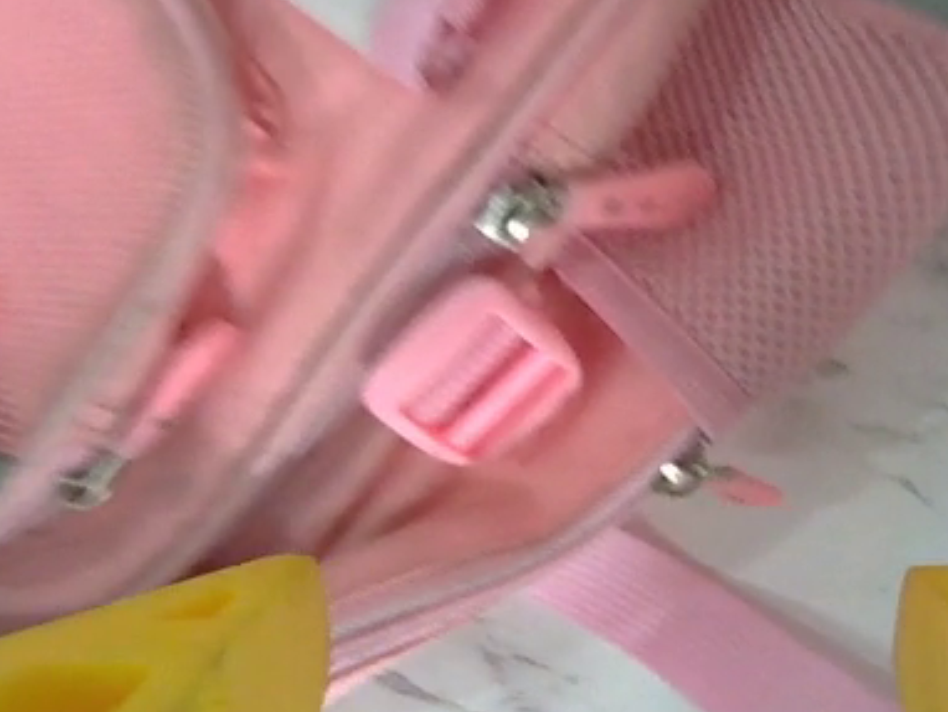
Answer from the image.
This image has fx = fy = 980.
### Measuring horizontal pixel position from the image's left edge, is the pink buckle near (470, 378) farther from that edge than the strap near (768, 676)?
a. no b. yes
a.

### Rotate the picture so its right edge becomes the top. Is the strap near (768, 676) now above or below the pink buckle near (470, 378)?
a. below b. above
b.

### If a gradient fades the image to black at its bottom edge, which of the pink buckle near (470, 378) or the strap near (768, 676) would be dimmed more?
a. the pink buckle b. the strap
b.

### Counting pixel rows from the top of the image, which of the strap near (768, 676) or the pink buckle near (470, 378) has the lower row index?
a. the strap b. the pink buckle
b.

